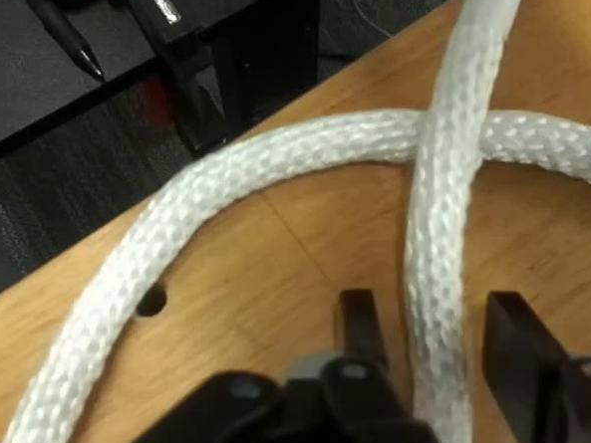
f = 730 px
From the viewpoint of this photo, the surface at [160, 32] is 33 cm away.
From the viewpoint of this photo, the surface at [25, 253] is 112 cm away.
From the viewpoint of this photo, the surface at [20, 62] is 37 cm away.
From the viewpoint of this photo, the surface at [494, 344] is 16 cm away.
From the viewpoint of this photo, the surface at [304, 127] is 19 cm away.
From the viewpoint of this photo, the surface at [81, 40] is 37 cm away.
